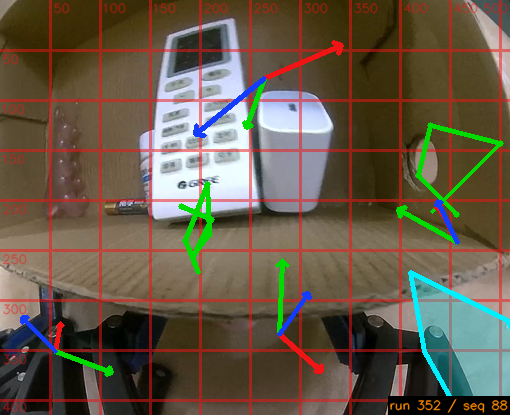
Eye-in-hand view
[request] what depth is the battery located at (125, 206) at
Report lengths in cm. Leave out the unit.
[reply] 11.6
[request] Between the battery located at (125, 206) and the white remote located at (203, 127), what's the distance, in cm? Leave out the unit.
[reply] 7.4
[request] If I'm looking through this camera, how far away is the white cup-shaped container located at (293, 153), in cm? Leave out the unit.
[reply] 7.4
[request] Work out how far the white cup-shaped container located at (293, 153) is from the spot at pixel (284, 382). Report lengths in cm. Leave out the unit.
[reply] 10.8
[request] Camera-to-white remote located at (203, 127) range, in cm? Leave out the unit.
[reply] 7.6
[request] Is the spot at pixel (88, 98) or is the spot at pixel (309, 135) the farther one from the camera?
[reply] spot at pixel (88, 98)
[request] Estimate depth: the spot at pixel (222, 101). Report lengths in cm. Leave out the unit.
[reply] 7.7
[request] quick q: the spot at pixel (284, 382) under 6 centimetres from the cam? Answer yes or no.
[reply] No.
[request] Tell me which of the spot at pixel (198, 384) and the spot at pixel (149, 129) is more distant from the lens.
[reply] spot at pixel (149, 129)
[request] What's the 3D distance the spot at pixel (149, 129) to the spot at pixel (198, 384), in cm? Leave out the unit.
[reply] 14.9
